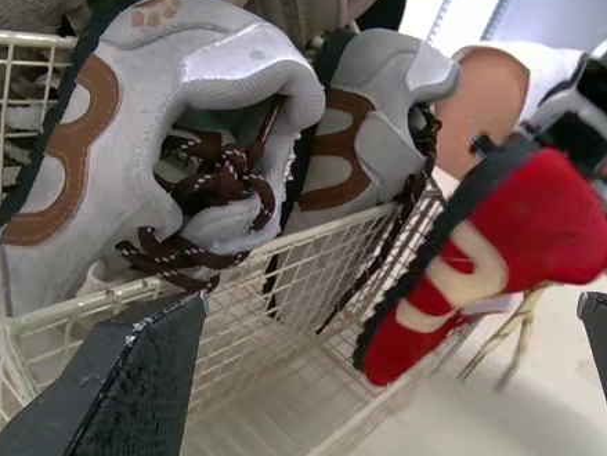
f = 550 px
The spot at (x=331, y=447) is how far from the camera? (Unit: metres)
0.187 metres
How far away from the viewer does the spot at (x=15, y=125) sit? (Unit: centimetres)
18.7 centimetres
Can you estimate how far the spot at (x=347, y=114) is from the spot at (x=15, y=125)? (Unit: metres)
0.140 metres
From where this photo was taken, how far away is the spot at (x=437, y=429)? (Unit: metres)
0.367 metres
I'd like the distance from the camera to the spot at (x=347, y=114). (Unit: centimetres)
26.4 centimetres
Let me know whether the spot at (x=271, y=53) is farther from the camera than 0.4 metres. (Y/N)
N
